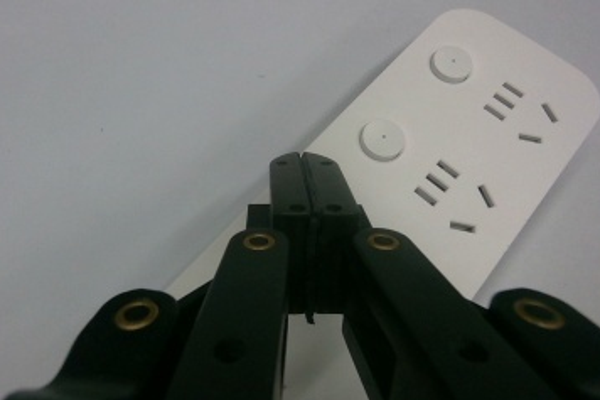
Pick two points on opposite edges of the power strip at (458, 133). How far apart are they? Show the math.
Actual size ~ 6.9 cm
Endpoints: (381, 73), (542, 198)
Apparent size = sqrt((542 - 381)**2 + (198 - 73)**2) = 204 px
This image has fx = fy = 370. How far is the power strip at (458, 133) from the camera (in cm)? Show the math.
Depth = focal length * actual size / apparent size = 370 * 6.9 / 204 = 12.5 cm
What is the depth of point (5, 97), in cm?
16.6
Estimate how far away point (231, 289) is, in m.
0.063
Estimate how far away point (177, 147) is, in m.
0.156
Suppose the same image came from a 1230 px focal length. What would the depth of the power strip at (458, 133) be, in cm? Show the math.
Depth = focal length * actual size / apparent size = 1230 * 6.9 / 204 = 41.6 cm
